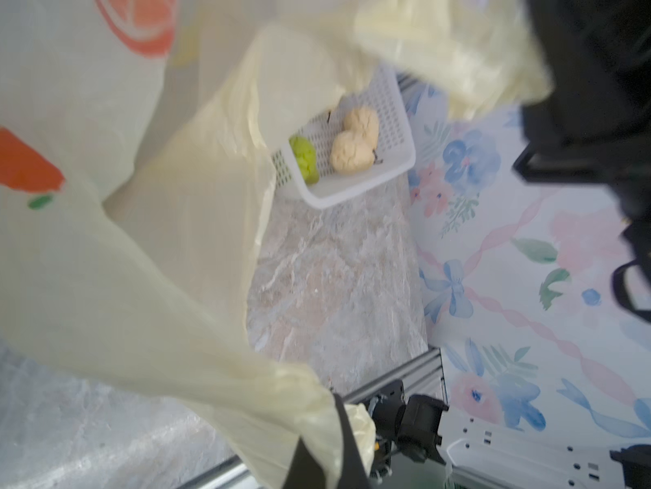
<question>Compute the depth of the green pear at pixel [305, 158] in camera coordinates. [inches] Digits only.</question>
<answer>17.0</answer>
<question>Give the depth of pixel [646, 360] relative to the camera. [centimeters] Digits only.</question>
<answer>48.5</answer>
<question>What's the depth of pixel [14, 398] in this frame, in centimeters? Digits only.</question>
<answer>23.6</answer>
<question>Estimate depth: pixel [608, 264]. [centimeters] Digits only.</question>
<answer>51.6</answer>
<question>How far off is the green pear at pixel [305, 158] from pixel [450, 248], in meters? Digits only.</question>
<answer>0.482</answer>
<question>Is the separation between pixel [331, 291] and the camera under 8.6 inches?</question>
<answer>Nope</answer>
